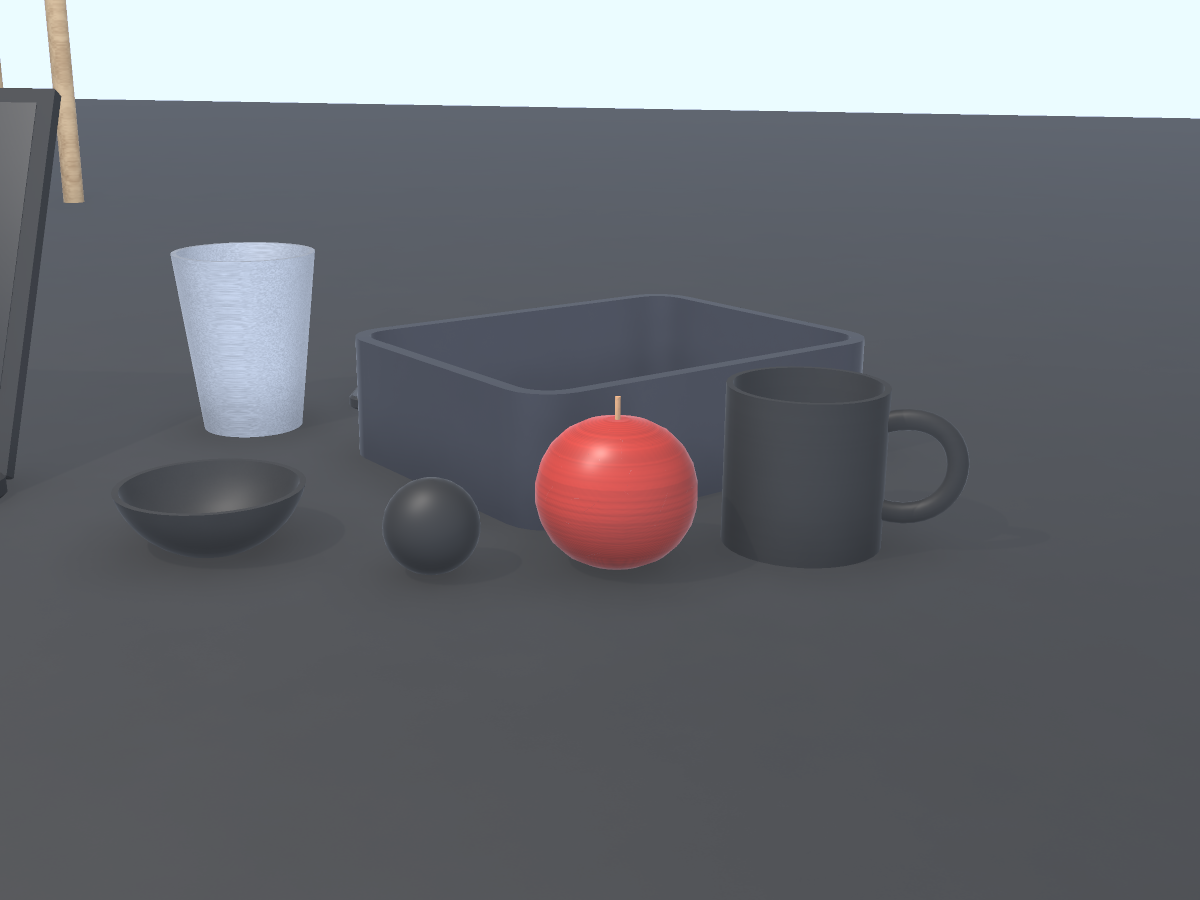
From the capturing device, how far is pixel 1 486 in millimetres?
705

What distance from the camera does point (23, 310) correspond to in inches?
28.63

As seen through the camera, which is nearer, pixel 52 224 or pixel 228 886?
pixel 228 886

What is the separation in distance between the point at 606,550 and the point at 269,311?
0.305 meters

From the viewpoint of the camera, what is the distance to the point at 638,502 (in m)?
0.586

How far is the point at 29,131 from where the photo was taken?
0.747 metres

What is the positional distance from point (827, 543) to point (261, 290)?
1.193 ft

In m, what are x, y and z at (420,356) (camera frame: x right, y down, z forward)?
(-0.094, -0.049, 0.727)

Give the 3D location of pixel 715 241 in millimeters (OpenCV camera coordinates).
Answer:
(138, -249, 1667)

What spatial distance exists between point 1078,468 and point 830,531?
22.9cm

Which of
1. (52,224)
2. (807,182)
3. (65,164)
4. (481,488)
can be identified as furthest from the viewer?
(807,182)

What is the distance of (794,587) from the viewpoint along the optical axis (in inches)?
23.73

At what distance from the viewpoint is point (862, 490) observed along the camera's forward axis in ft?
2.040

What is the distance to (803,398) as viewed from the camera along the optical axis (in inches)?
26.66

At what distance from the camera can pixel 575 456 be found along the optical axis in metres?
0.594

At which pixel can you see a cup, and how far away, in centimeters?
(247, 332), 79.8 centimeters

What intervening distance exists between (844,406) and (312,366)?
0.508m

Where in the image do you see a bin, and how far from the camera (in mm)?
(561, 352), 875 mm

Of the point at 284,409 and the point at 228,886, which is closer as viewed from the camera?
the point at 228,886
